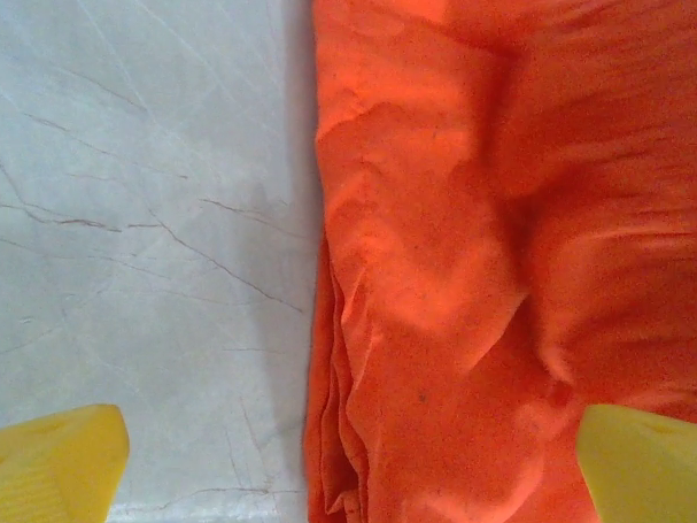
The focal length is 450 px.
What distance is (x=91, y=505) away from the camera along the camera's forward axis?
3.25 inches

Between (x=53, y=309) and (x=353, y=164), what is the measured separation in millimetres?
107

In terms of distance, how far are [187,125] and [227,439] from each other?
10.8 cm

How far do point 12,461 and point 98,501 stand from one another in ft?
0.076

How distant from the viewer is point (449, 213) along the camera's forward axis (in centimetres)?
19.7

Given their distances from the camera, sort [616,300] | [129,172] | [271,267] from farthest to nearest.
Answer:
[616,300]
[271,267]
[129,172]

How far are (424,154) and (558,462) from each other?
0.162 m

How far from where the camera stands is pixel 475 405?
198mm

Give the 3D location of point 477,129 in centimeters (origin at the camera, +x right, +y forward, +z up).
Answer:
(5.8, 20.1, 5.9)

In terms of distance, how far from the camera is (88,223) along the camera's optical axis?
0.133 metres

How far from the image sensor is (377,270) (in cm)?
17.3

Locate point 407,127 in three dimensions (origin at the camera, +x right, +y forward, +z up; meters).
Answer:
(0.024, 0.183, 0.055)

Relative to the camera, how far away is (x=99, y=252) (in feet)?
0.441

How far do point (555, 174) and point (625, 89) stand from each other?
0.042m

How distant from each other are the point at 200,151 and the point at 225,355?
7.0 centimetres

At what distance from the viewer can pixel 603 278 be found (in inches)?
7.65

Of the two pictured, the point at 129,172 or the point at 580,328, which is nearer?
the point at 129,172

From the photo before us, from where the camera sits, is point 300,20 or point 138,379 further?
point 300,20

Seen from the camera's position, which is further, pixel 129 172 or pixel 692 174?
pixel 692 174

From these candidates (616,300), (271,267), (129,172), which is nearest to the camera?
(129,172)

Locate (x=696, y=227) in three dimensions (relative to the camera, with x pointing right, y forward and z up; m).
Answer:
(0.141, 0.181, 0.014)

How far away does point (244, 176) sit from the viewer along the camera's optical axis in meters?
0.158

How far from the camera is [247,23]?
0.515 feet
